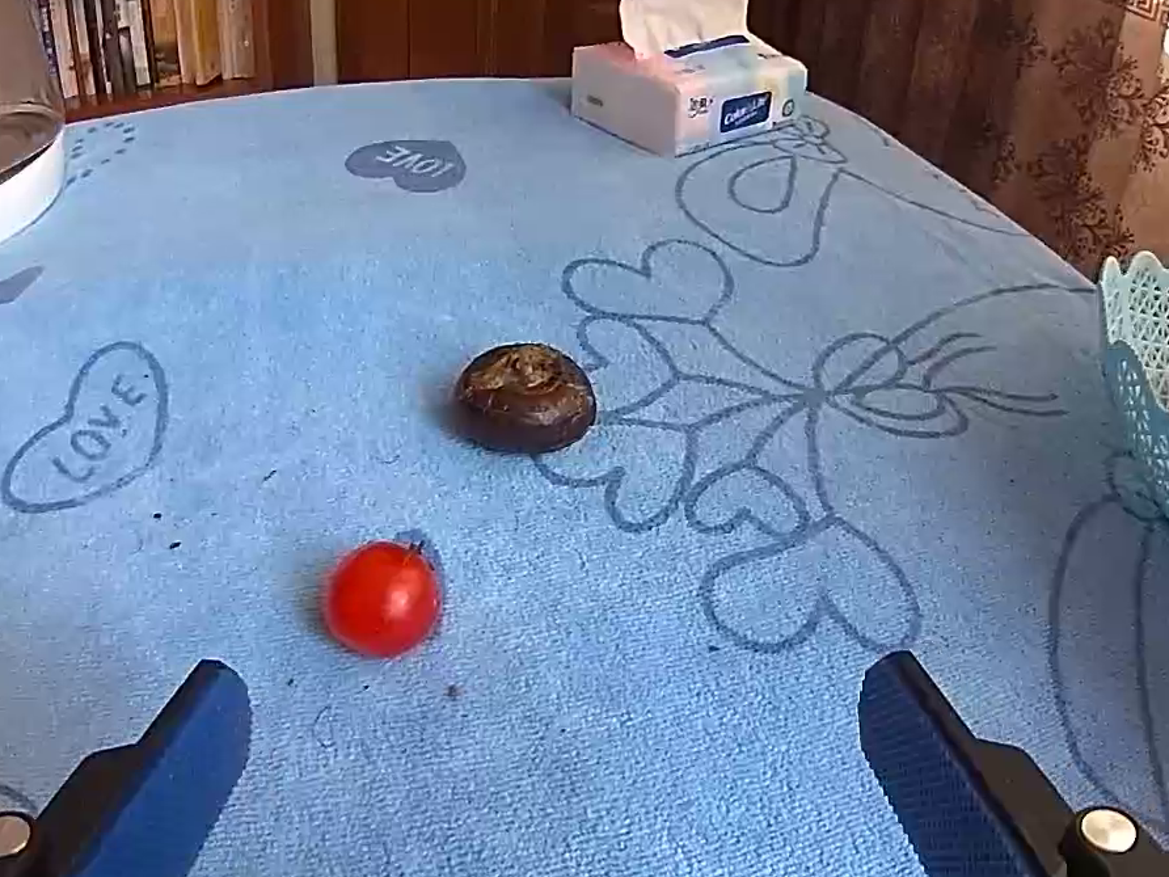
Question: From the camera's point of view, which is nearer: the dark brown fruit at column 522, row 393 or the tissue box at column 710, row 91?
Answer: The dark brown fruit.

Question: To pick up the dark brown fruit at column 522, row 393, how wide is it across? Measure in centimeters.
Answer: 4.3 centimetres.

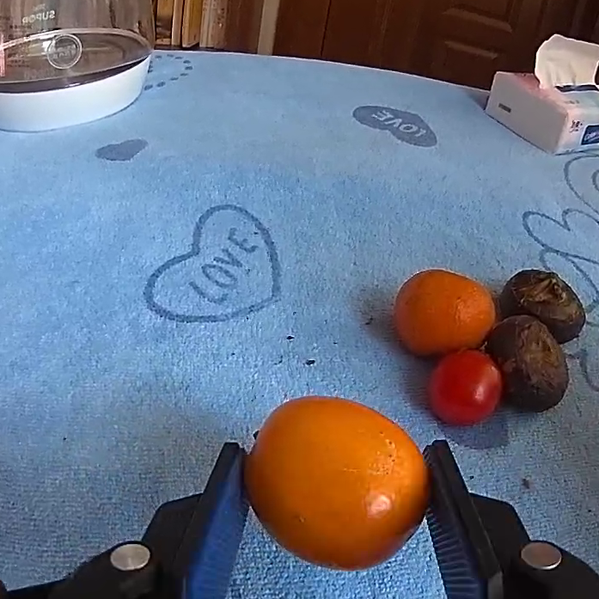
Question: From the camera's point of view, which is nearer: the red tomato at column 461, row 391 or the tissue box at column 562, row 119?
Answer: The red tomato.

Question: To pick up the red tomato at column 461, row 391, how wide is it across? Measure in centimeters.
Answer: 2.7 centimetres.

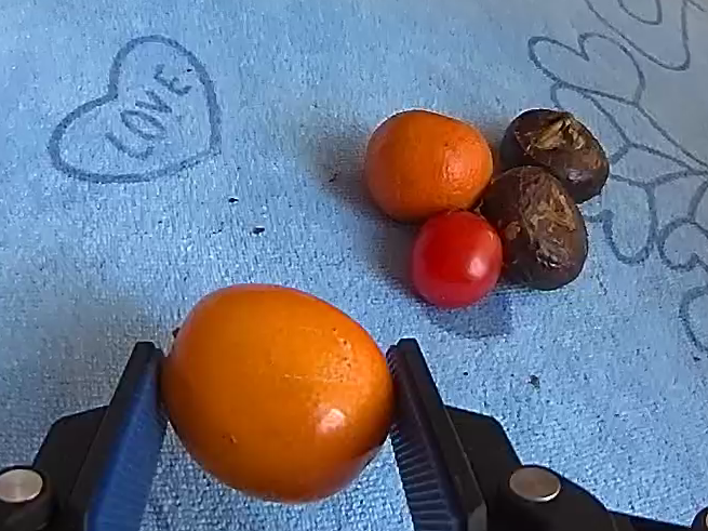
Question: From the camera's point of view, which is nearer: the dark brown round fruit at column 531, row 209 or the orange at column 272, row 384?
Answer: The orange.

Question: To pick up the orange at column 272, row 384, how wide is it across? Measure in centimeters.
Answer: 3.8 centimetres.

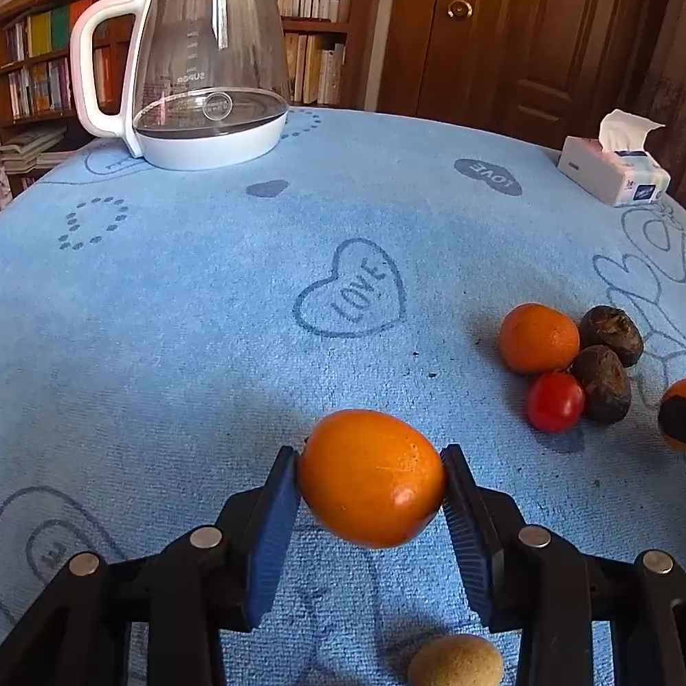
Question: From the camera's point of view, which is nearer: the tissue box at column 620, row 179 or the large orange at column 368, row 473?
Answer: The large orange.

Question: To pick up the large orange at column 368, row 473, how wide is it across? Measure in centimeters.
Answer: 3.8 centimetres.

